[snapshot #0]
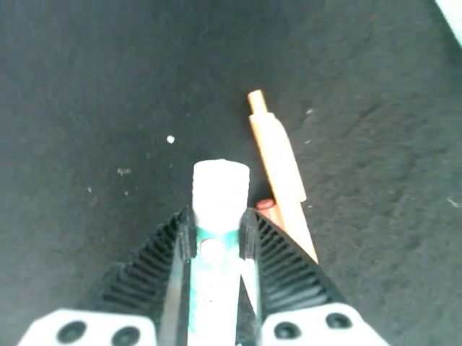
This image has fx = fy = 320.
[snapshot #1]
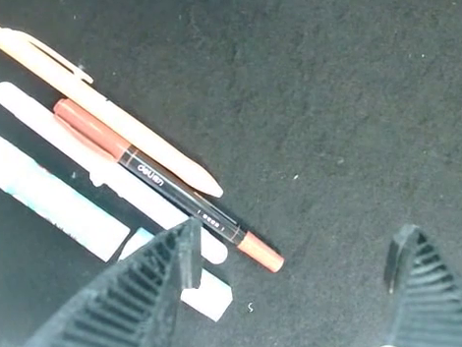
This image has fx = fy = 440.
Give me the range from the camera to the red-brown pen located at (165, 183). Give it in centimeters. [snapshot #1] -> 23.7
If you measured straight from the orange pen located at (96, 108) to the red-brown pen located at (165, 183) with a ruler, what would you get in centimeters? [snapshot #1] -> 5.2
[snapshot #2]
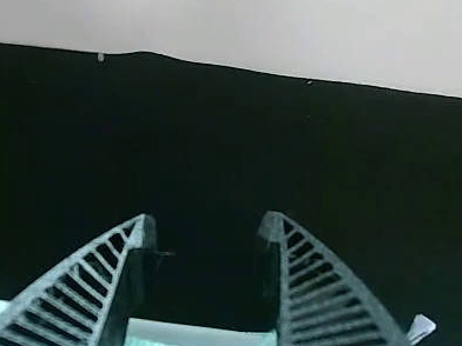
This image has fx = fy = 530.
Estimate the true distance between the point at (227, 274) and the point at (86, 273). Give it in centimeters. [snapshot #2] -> 21.8
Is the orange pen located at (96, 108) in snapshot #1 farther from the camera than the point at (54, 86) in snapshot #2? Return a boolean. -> false
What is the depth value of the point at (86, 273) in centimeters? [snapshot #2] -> 11.6
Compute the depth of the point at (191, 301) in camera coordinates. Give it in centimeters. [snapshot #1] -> 24.2
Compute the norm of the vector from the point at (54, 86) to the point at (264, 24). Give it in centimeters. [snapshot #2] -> 18.3
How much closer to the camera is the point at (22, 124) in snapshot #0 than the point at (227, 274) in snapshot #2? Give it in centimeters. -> 16.4
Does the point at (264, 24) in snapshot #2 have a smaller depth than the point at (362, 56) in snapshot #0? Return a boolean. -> false
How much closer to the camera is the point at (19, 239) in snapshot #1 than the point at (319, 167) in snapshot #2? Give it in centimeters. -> 11.8
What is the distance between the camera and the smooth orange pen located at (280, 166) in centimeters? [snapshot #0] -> 16.6
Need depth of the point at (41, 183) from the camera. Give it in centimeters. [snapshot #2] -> 38.2
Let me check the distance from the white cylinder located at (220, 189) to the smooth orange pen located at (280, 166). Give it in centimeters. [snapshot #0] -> 4.8
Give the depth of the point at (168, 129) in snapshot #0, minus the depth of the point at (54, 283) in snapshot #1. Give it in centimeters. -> -7.7
